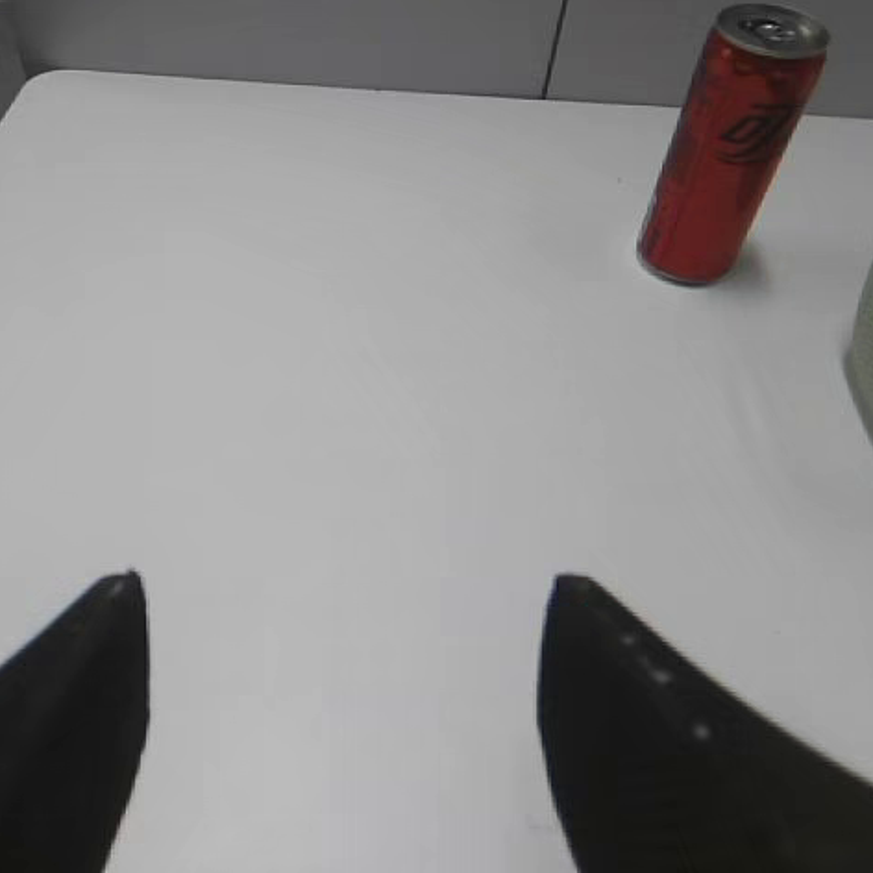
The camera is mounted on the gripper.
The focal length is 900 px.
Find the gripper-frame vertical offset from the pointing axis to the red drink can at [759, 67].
Up: 7.0 centimetres
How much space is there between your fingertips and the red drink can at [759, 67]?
Roughly 42.1 centimetres
